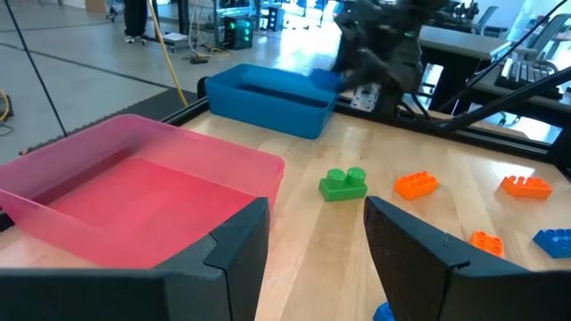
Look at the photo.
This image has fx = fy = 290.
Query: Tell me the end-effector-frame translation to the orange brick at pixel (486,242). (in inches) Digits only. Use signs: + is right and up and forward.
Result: +9.0, -6.0, +7.7
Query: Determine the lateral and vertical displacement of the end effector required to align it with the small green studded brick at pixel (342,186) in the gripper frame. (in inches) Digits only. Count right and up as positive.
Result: +2.6, -4.5
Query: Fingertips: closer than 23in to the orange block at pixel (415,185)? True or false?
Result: true
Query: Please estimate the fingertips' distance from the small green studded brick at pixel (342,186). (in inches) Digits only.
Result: 12.0
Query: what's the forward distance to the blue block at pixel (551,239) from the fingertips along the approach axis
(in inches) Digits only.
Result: 8.6
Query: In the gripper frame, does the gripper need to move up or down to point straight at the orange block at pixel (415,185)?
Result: down
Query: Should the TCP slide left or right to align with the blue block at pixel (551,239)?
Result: right
